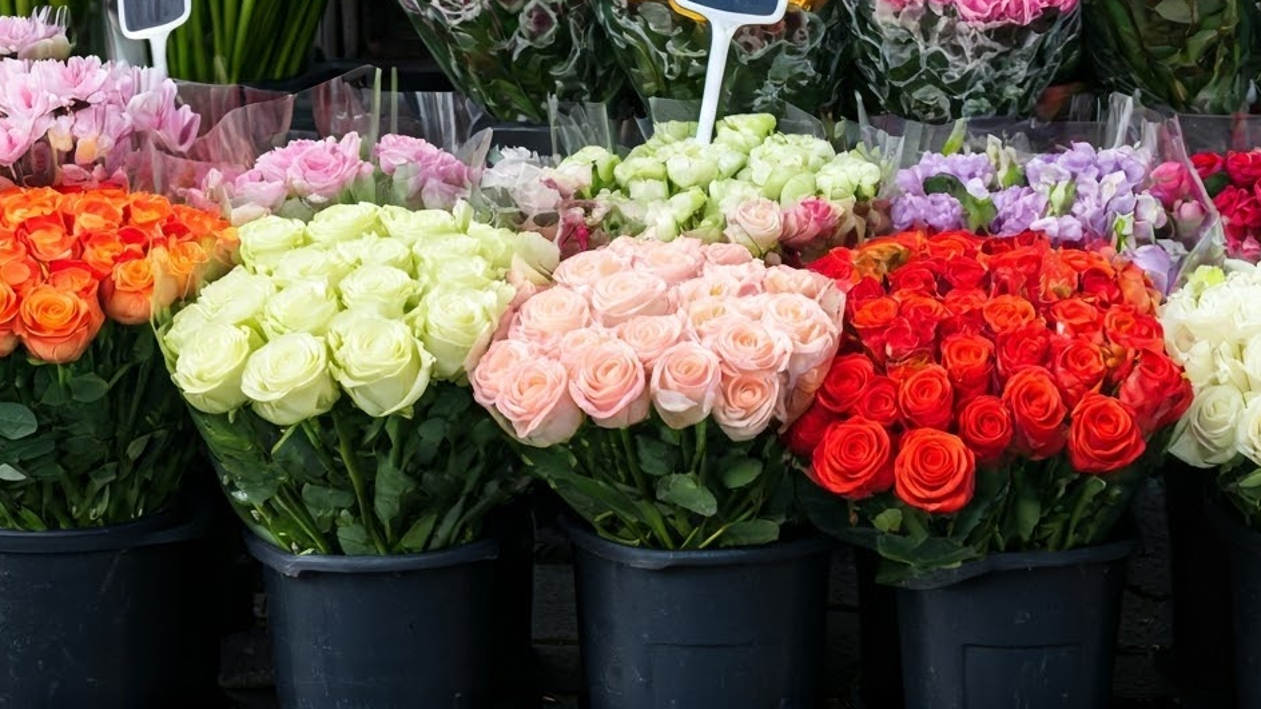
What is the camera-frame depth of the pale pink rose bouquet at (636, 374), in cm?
180.8
